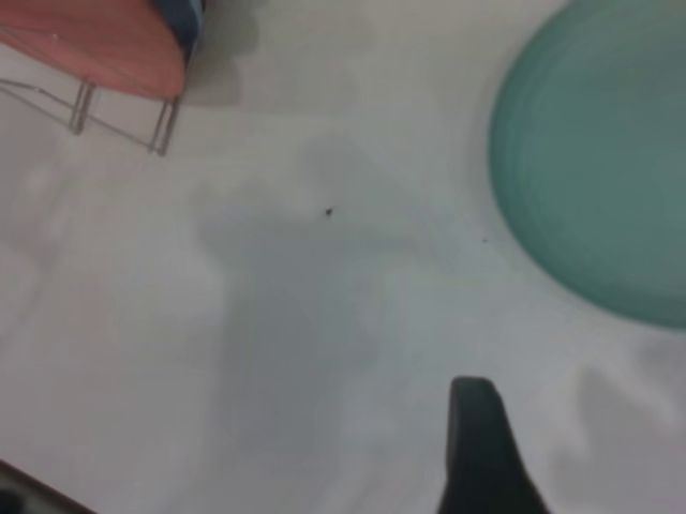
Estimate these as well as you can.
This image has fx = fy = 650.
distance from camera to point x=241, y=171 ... 45 centimeters
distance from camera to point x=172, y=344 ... 45 centimeters
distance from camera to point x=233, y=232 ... 45 centimeters
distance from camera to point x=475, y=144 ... 39 centimeters
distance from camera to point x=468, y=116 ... 40 centimeters
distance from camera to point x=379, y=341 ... 39 centimeters
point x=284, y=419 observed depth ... 41 centimeters
